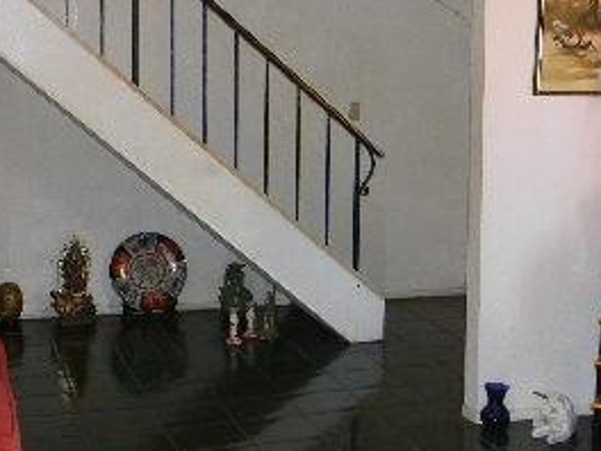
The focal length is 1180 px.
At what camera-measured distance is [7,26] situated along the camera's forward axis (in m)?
5.52

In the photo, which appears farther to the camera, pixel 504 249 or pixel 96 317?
pixel 96 317

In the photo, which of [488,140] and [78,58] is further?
[78,58]

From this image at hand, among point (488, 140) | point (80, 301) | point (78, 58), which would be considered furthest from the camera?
point (80, 301)

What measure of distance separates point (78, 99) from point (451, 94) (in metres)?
2.62

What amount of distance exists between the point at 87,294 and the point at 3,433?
10.8 ft

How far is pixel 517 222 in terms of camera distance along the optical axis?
4.90m

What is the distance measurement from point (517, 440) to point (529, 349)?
0.43 metres

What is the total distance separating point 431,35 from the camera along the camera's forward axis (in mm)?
7265

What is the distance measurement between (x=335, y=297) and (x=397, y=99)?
1.52 meters

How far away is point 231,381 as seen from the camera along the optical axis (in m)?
5.63

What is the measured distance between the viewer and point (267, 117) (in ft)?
21.6

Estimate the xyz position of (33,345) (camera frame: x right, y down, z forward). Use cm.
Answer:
(-142, 63, 627)

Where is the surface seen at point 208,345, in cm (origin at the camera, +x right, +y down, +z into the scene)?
(-49, 64, 633)

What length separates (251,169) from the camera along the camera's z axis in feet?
23.5

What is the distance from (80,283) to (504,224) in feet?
9.25

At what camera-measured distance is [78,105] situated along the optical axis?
225 inches

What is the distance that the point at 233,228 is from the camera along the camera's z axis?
244 inches

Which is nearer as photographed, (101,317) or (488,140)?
(488,140)

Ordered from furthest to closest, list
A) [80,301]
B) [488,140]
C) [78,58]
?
[80,301]
[78,58]
[488,140]

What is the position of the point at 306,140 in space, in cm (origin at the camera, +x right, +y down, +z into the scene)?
(4, -52, 717)

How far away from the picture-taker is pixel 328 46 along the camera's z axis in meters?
7.11

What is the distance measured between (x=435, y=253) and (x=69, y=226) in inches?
90.6
